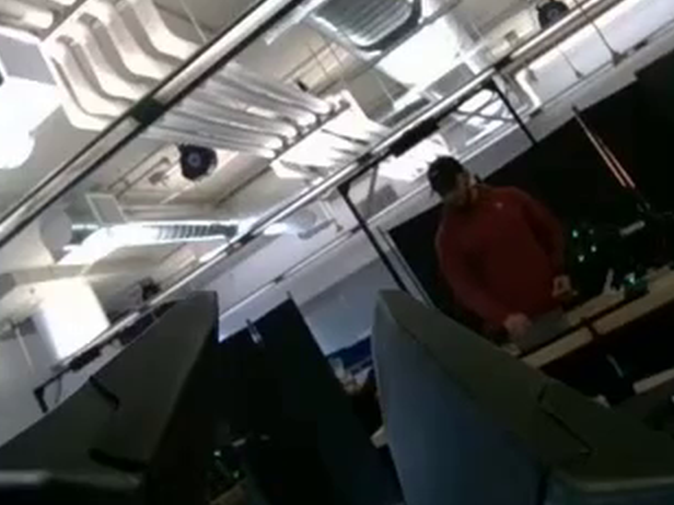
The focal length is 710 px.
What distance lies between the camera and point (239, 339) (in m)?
5.495

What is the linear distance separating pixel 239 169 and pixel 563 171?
2.806 m

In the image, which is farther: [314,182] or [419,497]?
[314,182]

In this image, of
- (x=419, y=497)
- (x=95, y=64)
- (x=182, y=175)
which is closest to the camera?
(x=419, y=497)

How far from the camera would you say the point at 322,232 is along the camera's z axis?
18.101ft

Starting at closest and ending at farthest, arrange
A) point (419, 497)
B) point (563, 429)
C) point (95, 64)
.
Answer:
point (563, 429) < point (419, 497) < point (95, 64)

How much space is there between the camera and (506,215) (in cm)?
303.1

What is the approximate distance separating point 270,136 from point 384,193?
3.340 ft

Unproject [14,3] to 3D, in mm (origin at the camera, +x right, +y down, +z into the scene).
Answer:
(-1318, -1021, 2715)

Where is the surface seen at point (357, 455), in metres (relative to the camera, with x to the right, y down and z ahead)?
(0.136, 1.486, 5.361)

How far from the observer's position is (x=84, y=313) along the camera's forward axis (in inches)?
209.10

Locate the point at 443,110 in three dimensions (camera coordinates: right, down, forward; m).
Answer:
(0.692, -0.948, 4.796)

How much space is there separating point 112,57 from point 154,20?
256 mm

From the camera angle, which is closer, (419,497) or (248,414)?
(419,497)

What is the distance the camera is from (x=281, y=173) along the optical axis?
18.459 feet

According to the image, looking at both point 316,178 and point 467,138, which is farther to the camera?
point 316,178

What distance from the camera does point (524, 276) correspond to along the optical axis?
2.978 metres

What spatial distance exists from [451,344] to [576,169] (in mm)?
3236

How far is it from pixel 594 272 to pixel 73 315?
3.830 m

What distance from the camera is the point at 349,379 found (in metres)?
5.513

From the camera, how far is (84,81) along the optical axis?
310.8cm

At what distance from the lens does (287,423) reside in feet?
17.421

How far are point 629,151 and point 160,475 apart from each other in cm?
318.2
